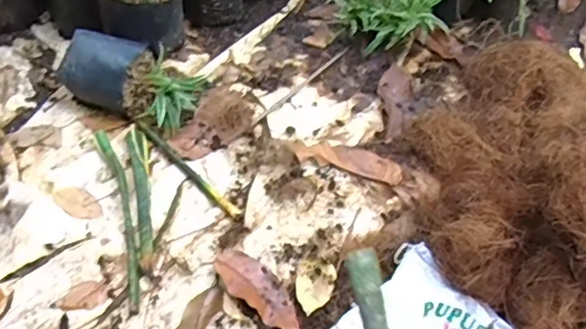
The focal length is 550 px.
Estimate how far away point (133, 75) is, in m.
0.868
